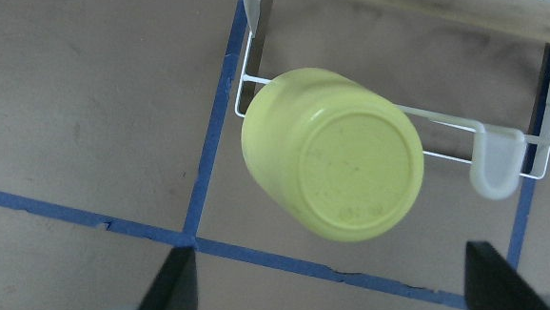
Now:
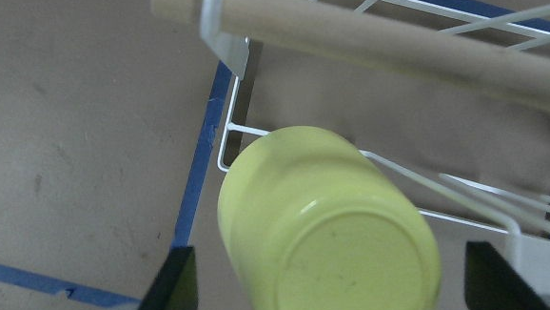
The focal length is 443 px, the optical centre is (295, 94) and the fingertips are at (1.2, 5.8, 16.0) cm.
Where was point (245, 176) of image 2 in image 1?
[266, 104]
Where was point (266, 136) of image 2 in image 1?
[282, 76]
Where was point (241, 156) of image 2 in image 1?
[260, 94]
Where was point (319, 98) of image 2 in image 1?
[322, 52]
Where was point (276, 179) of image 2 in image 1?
[293, 99]
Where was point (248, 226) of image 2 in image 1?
[271, 138]
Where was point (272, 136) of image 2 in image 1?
[287, 75]
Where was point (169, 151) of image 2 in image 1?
[192, 100]
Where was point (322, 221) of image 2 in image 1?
[332, 120]
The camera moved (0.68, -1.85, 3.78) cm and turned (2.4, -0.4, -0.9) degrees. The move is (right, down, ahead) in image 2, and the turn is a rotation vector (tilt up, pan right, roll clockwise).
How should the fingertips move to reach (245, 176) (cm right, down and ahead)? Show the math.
In image 1: (266, 104)
Lens distortion: small
With the camera's turn undone = (266, 104) rotated by (-2.4, 0.4, 0.9) degrees = (269, 122)
Parallax in y = 122 - 176 = -54 px
Pixels from centre = 122 - 94 = 28 px
Depth = (focal length · move down - pixels from centre · move ahead) / parallax = (443 · (-1.85) - 28 · 3.78) / (-54) = (-819.55 - 105.84) / (-54) = -925.39 / (-54) = 17.1 cm
Right of the camera = (x - centre x) · depth / focal length = (245 - 295) · 17.1 / 443 = -1.9 cm
Down from the camera = (y - centre y) · depth / focal length = (176 - 94) · 17.1 / 443 = 3.2 cm
Offset = (right, down, depth) - fingertips = (-1.9, 3.2, 17.1) - (1.2, 5.8, 16.0) = (-3.1, -2.6, 1.1) cm
Between the fingers? no
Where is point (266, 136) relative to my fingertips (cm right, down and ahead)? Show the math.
In image 1: (282, 76)
Lens distortion: small
With the camera's turn undone = (282, 76) rotated by (-2.4, 0.4, 0.9) degrees = (285, 94)
Parallax in y = 94 - 136 = -42 px
Pixels from centre = 94 - 94 = 0 px
Depth = (focal length · move down - pixels from centre · move ahead) / parallax = (443 · (-1.85) - 0 · 3.78) / (-42) = (-819.55 - 0) / (-42) = -819.55 / (-42) = 19.5 cm
Right of the camera = (x - centre x) · depth / focal length = (266 - 295) · 19.5 / 443 = -1.3 cm
Down from the camera = (y - centre y) · depth / focal length = (136 - 94) · 19.5 / 443 = 1.8 cm
Offset = (right, down, depth) - fingertips = (-1.3, 1.8, 19.5) - (1.2, 5.8, 16.0) = (-2.5, -4.0, 3.5) cm
Between the fingers? no
